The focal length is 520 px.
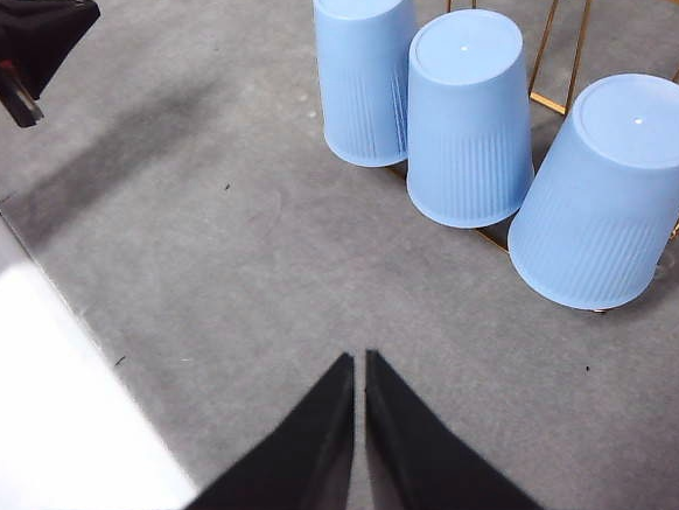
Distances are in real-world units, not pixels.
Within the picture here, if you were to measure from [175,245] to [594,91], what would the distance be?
318mm

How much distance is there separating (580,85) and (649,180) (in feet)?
0.82

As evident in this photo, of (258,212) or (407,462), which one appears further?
(258,212)

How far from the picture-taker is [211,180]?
44.9 cm

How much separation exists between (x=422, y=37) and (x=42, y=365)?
34.5 centimetres

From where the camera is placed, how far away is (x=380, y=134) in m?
0.34

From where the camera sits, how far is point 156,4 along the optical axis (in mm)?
593

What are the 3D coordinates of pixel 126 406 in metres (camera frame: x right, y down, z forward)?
(-0.143, 0.102, 0.364)

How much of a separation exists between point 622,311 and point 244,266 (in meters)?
0.26

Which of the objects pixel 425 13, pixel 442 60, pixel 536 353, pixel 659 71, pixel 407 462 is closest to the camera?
pixel 407 462

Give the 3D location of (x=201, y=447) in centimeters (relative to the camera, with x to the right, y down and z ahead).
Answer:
(-8.7, 12.2, 34.0)

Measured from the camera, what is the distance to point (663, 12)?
0.44 meters

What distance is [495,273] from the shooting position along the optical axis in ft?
1.17

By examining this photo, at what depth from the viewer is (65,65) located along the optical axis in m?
0.57

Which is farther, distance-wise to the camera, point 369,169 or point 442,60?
point 369,169

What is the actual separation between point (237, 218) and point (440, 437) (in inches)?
14.12

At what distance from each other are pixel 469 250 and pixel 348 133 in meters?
0.12

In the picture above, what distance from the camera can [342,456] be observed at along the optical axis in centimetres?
9.9

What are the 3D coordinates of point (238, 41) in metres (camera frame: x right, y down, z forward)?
(-0.102, -0.216, 0.533)

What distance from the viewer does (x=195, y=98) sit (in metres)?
0.50

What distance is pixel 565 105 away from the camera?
0.41 meters

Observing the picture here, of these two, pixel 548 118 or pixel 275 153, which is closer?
pixel 548 118

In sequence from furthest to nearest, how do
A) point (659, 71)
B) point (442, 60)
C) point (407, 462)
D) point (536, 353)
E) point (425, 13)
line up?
point (425, 13) > point (659, 71) > point (536, 353) > point (442, 60) > point (407, 462)
